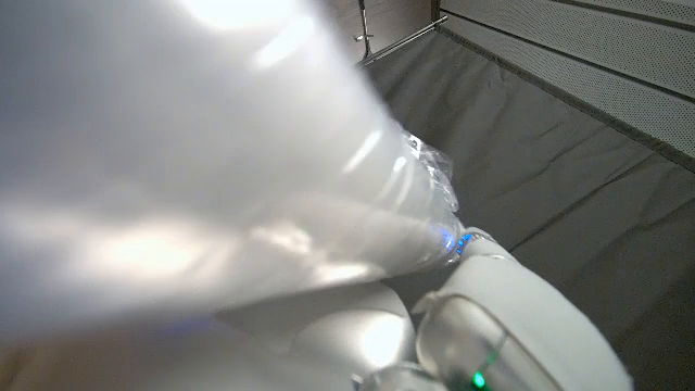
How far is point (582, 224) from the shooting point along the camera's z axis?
1.517 ft

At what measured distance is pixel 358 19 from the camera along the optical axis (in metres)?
1.494

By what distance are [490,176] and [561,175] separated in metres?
0.140

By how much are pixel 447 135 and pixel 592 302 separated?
43.5 cm

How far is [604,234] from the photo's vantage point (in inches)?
17.56

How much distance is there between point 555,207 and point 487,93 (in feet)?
1.227

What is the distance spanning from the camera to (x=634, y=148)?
0.528 m

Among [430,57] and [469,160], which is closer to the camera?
[469,160]

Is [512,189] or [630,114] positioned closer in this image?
[512,189]

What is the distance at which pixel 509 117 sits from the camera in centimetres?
64.7

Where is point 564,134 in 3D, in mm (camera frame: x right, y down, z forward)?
(515, -157, 585)

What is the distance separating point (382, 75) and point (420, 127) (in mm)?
288

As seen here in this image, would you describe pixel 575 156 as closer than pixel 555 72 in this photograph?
Yes

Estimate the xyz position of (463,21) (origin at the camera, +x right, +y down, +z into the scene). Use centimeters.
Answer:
(69.4, -105.3, 150.3)

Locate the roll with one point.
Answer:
(186,175)

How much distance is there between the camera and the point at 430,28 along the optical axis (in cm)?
93.4

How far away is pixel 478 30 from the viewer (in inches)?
52.21

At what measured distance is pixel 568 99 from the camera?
63.3 cm
